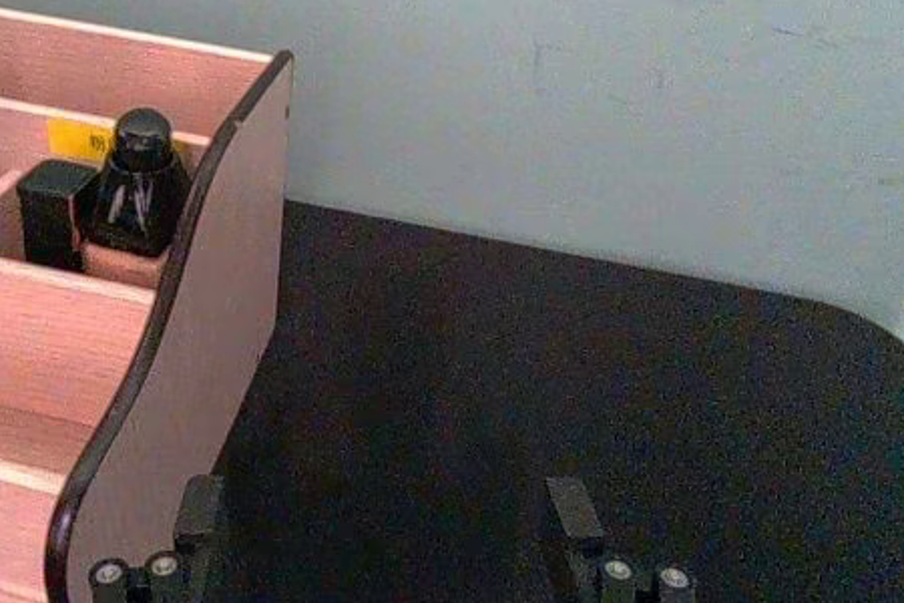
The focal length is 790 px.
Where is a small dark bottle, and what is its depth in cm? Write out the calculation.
Pixel: (141, 179)
Opposite edges: (126, 249), (161, 115)
Size in the image = √((161 - 126)² + (249 - 115)²) = 138 px
True size ≈ 4.2 cm
Depth = focal length · true size / size in the image = 790 · 4.2 / 138 = 24.0 cm
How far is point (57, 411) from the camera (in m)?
0.260
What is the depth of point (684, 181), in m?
0.432
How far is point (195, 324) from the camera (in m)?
0.246
